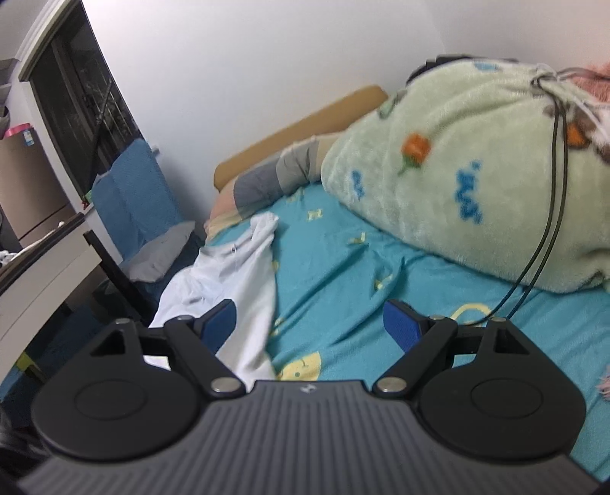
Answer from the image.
**Question:** I'd like the distance from the camera to the point at (498, 311). No need to be exact. Say it as you would aloud.
**Answer:** twenty-three centimetres

**Question:** I'd like the distance from the camera to the point at (166, 245). No need to be exact. Say it as you would aloud.
**Answer:** one hundred nine centimetres

**Question:** I'd like the distance from the camera to the point at (404, 40). No need to be exact. Say it as you would aloud.
**Answer:** ninety-seven centimetres

**Question:** I'd like the distance from the camera to the point at (433, 30). No need to be exact. Say it as you would aloud.
**Answer:** ninety-two centimetres

**Question:** I'd like the distance from the camera to the point at (93, 254). No need to be exact. Say it as you would aloud.
**Answer:** seventy-nine centimetres

**Question:** I'd like the distance from the camera to the point at (469, 346). No need to be exact. Say it as you would aloud.
**Answer:** eight centimetres

